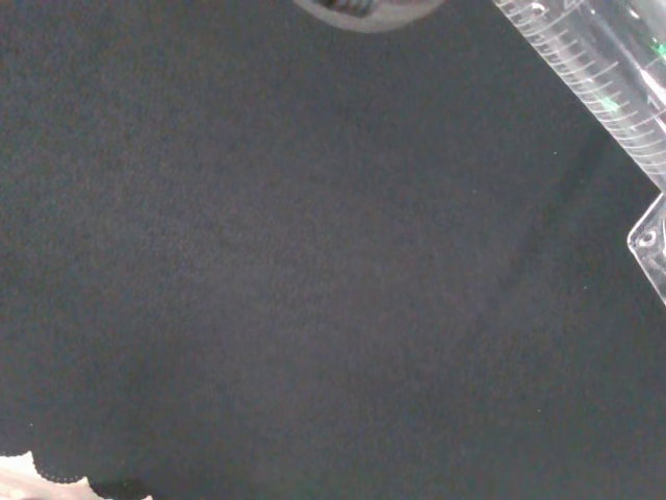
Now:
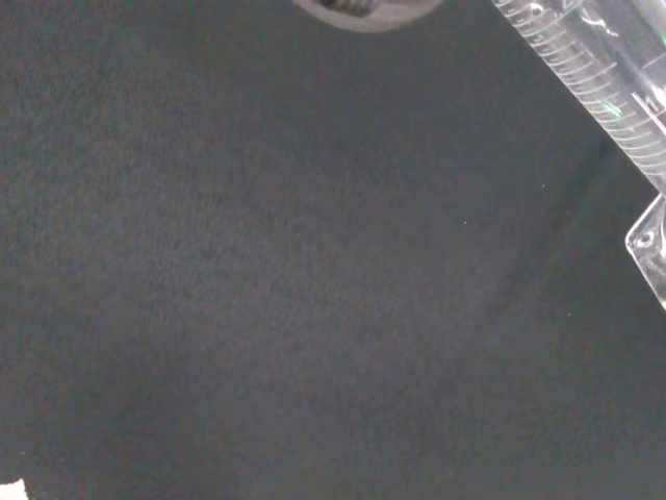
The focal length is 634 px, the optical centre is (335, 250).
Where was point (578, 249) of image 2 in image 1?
[594, 218]
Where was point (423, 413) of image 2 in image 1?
[433, 388]
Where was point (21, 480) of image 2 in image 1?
[29, 453]
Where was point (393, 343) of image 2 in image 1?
[402, 316]
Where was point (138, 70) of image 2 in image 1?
[137, 35]
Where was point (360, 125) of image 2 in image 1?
[363, 90]
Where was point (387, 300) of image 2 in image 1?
[395, 272]
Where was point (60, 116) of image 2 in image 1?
[60, 83]
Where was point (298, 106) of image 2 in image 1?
[299, 71]
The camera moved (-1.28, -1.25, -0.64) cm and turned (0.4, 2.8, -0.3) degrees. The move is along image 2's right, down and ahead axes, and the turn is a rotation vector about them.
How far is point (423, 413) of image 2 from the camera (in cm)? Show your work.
Match in image 1: (433, 388)
Lens distortion: small
Without the rotation = (433, 388) rotated by (-0.4, -2.8, 0.3) degrees = (401, 392)
Shift in x = 401 − 423 = -22 px
Pixels from centre = 401 − 335 = 66 px
Depth = (focal length × move right − pixels from centre × move ahead) / shift = (634 × (-1.28) − 66 × (-0.64)) / (-22) = (-811.52 − (-42.24)) / (-22) = -769.28 / (-22) = 35.0 cm
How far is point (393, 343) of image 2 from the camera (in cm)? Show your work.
Match in image 1: (402, 316)
Lens distortion: small
Without the rotation = (402, 316) rotated by (-0.4, -2.8, 0.3) degrees = (370, 320)
Shift in x = 370 − 393 = -23 px
Pixels from centre = 370 − 335 = 35 px
Depth = (focal length × move right − pixels from centre × move ahead) / shift = (634 × (-1.28) − 35 × (-0.64)) / (-23) = (-811.52 − (-22.4)) / (-23) = -789.12 / (-23) = 34.3 cm
